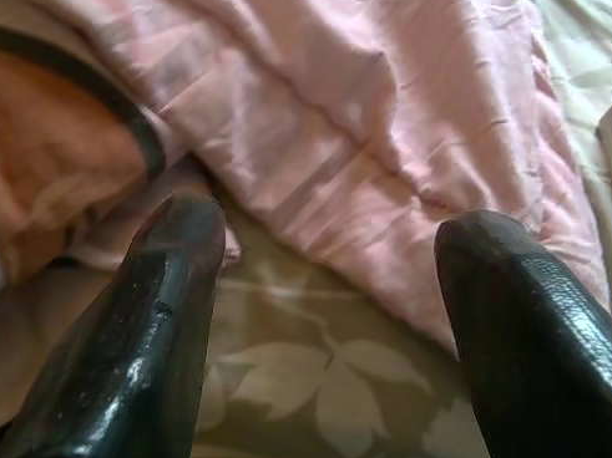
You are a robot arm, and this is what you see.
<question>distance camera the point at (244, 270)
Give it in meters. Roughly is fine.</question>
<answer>0.23</answer>
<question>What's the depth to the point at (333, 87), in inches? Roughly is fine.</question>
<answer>9</answer>
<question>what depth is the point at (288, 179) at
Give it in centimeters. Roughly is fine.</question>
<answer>22</answer>
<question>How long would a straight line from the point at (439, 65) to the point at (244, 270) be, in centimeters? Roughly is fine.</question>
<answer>14</answer>
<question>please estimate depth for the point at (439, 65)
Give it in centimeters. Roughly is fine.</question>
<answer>25</answer>
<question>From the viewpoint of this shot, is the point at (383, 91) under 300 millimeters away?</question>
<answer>yes</answer>
